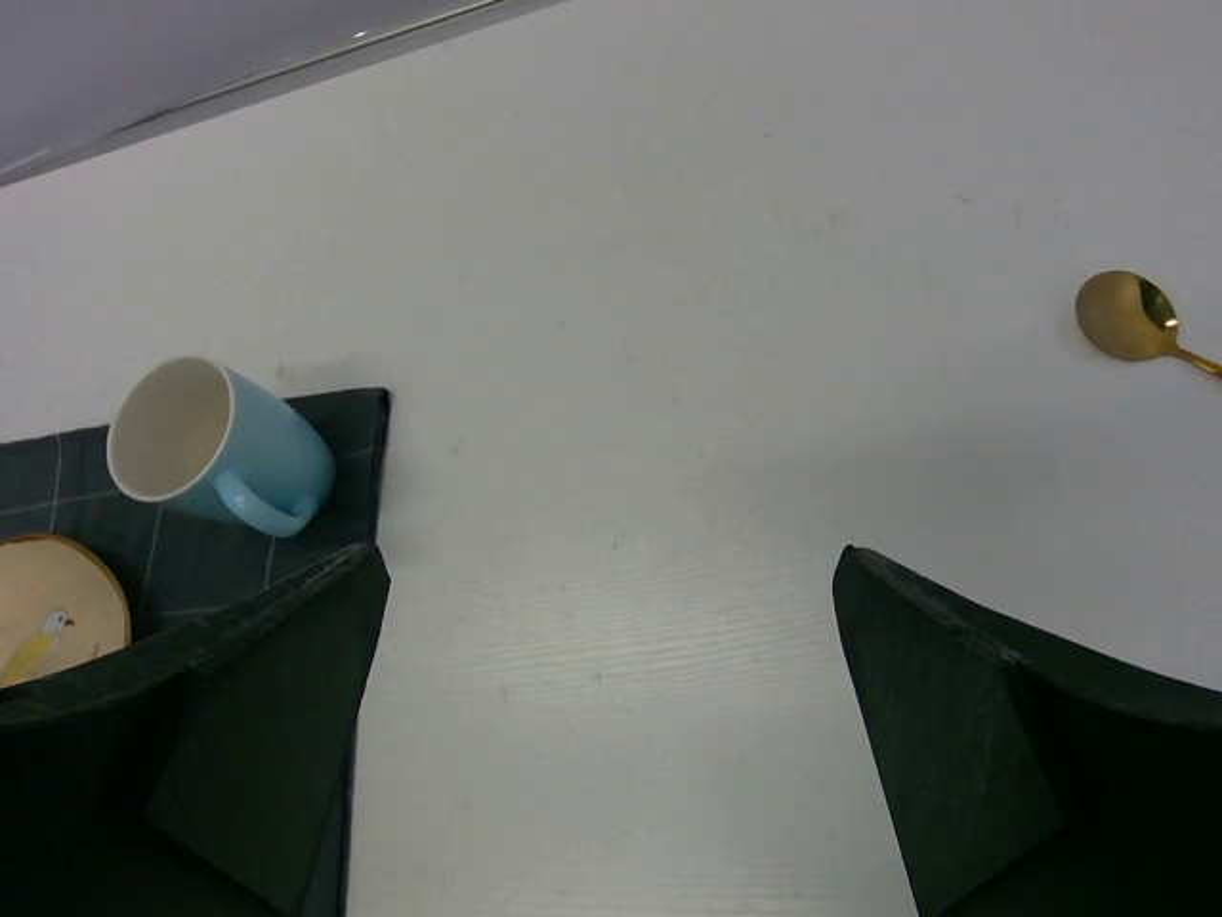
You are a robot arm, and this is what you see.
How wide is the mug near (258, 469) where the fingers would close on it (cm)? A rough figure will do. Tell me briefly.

The width across the mug near (258, 469) works out to 8cm.

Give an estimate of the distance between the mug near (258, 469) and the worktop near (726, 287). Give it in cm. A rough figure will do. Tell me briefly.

Measured point to point, the mug near (258, 469) and the worktop near (726, 287) are 27cm apart.

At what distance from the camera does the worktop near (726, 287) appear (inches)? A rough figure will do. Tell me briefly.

The distance between the lens and the worktop near (726, 287) is 17in.

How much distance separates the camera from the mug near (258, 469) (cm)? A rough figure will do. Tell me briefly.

From the viewpoint of this photo, the mug near (258, 469) is 39cm away.

